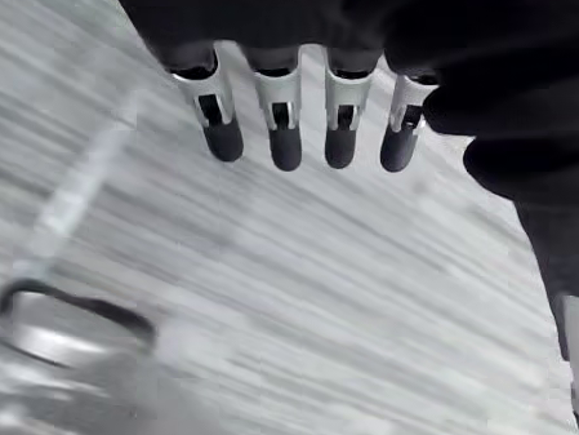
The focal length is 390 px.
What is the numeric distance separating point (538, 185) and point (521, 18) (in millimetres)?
25

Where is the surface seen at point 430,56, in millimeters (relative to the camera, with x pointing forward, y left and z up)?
(66, -23, 27)

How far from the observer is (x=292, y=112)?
0.161 metres

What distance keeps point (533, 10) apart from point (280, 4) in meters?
0.053

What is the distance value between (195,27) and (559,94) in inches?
3.06

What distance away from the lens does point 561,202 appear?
0.199 ft

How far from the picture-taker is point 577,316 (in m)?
0.089

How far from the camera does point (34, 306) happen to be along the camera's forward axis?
0.287 m

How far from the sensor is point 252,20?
9.2 centimetres

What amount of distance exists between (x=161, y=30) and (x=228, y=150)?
0.088m

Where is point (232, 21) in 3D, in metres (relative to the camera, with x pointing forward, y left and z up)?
(0.093, 0.013, 0.044)

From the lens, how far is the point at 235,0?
0.282 ft

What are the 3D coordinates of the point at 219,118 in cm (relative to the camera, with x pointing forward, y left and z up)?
(15.9, 2.7, 3.9)

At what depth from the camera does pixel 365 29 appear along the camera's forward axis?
0.081 meters

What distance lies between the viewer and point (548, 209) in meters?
0.064

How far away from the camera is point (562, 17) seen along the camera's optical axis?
0.046 metres
